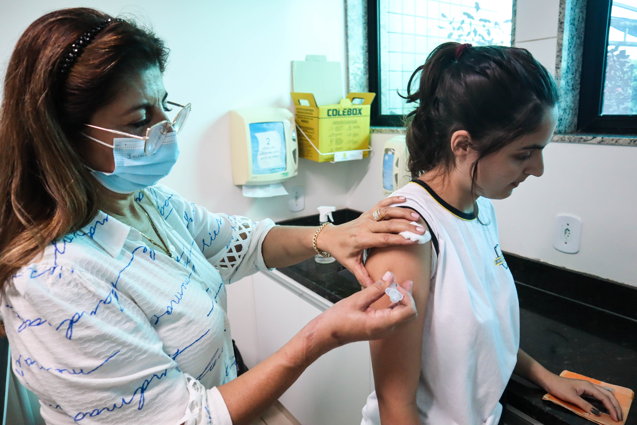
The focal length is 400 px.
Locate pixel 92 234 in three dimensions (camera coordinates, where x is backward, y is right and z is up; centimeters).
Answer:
(-78, -45, -4)

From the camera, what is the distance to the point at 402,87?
7.27 feet

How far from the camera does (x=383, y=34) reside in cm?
221

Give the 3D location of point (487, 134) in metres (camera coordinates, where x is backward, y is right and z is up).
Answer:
(-0.88, 0.37, 0.17)

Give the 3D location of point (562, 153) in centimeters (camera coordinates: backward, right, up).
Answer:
(-135, 83, 20)

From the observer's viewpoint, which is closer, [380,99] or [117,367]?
[117,367]

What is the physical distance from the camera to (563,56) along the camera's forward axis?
1.33 meters

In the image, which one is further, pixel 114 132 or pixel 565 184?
pixel 565 184

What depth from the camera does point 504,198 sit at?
98 centimetres

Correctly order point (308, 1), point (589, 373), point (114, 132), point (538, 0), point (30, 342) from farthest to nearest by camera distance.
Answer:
point (308, 1) → point (538, 0) → point (589, 373) → point (114, 132) → point (30, 342)

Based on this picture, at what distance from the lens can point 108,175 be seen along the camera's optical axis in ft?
2.77

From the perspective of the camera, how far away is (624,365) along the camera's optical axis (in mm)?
1091

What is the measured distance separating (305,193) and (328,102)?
0.50 m

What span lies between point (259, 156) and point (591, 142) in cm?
129

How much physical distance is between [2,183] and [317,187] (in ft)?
5.25

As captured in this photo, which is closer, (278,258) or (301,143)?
(278,258)

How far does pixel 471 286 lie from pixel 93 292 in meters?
0.75

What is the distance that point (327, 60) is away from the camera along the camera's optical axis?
2088 millimetres

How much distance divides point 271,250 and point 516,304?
2.28 ft

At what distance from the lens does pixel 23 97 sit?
2.36 feet

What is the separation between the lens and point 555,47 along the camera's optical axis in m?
1.33

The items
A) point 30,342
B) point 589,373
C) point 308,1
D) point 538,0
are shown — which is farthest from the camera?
point 308,1

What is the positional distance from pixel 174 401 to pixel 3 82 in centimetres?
74
